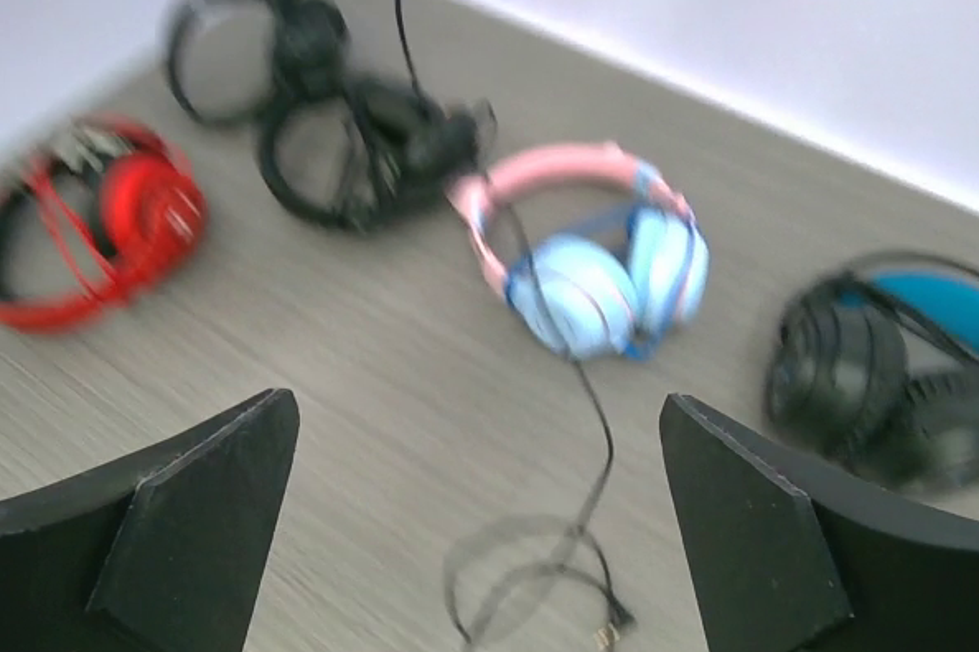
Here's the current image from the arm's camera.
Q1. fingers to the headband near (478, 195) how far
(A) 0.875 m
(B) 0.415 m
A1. B

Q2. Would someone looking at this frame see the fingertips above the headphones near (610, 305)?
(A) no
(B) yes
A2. A

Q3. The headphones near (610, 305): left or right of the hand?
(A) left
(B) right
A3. B

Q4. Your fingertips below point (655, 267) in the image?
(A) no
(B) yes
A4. B

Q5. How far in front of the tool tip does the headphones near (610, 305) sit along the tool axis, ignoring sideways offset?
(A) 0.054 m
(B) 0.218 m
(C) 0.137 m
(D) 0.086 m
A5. B

